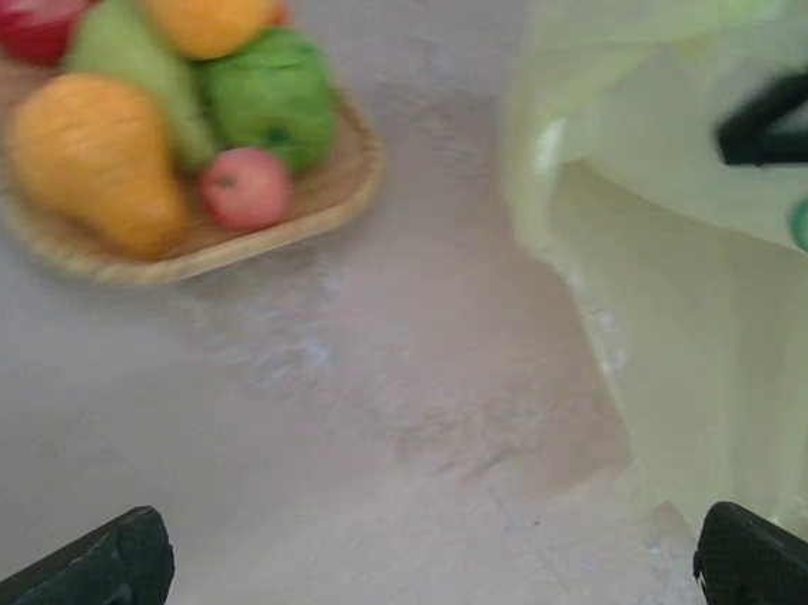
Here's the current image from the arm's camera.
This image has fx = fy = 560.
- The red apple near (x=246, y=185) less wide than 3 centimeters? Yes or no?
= No
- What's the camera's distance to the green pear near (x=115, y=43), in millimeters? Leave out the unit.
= 265
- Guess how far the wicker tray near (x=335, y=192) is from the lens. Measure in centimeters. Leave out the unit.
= 31.9
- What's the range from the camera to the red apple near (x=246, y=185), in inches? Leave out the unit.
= 10.6
